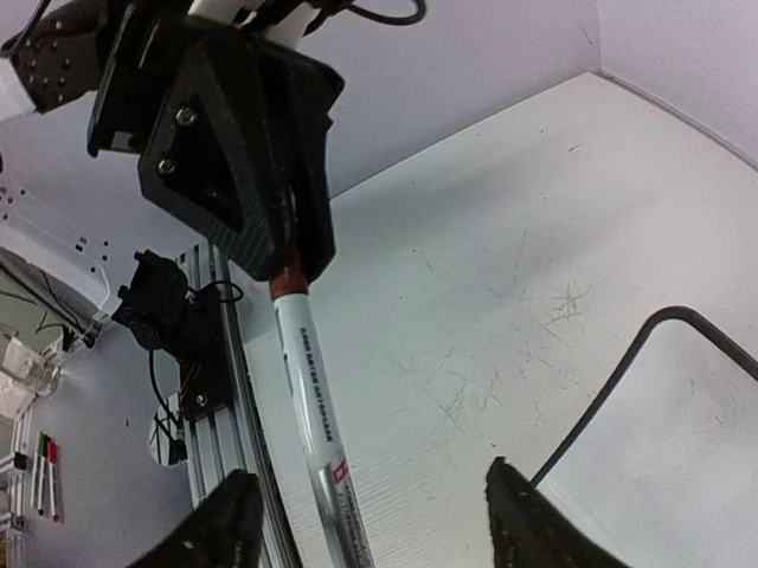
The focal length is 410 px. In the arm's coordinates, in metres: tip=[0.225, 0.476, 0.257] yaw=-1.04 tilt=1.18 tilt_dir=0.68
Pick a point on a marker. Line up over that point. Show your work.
Marker: pixel (310, 379)
Going straight down, the gripper lands at: (477, 535)
Gap right in the picture ≈ -0.011 m
Gap up in the picture ≈ 0.024 m
Picture right, in the arm's axes = (cos(yaw), sin(yaw)) = (cos(-1.04), sin(-1.04)) = (0.506, -0.862)
Picture up, in the arm's axes = (-sin(yaw), cos(yaw)) = (0.862, 0.506)
Move = gap right × picture right + gap up × picture up = -0.011 × (0.506, -0.862) + 0.024 × (0.862, 0.506) = (0.015, 0.022) m
Goal = tip + move = (0.225, 0.476) + (0.015, 0.022) = (0.240, 0.498) m
Length of the move = √(0.015² + 0.022²) = 0.027 m
Lined up before moving (within 0.02 m)? 0.027 ≥ 0.02, so no
